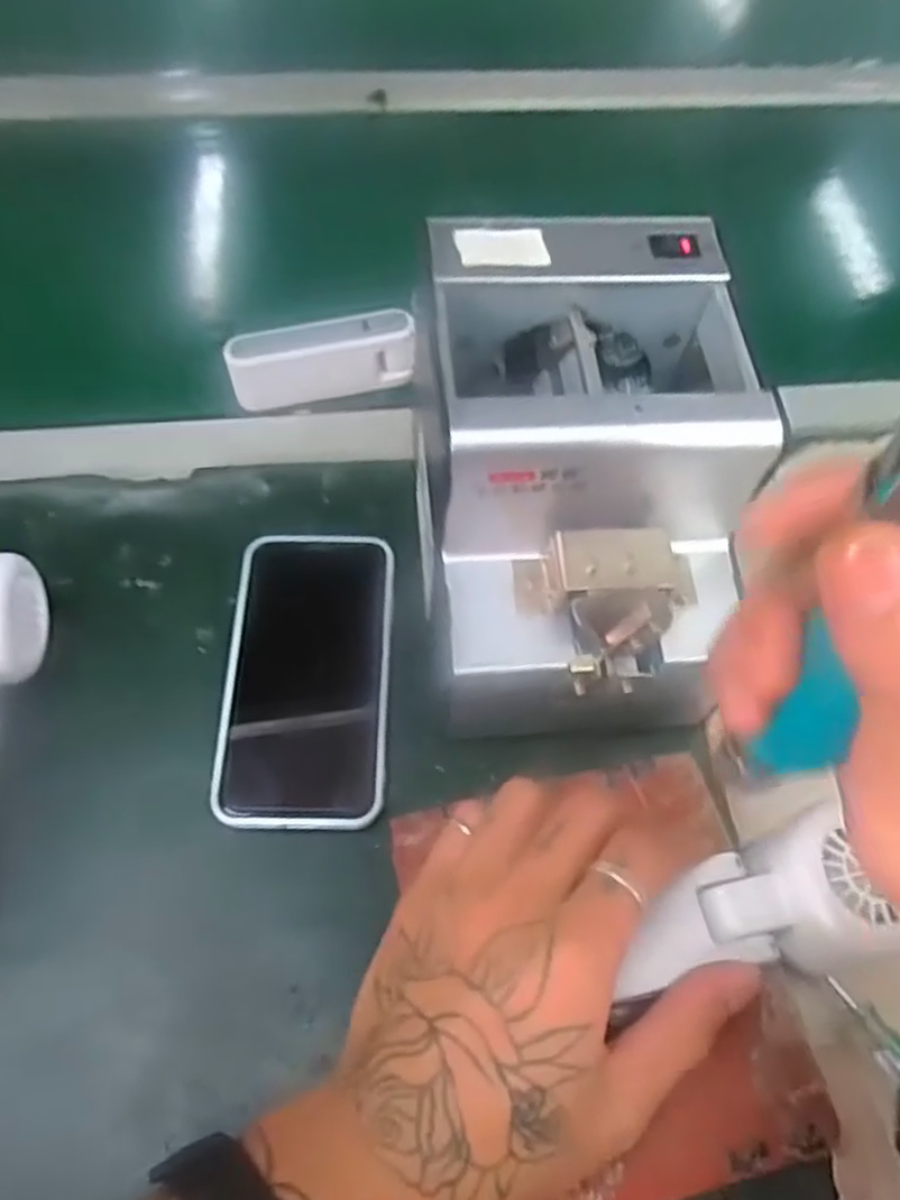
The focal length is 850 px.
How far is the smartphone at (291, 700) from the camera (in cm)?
40.2
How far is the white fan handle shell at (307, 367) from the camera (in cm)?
47.7
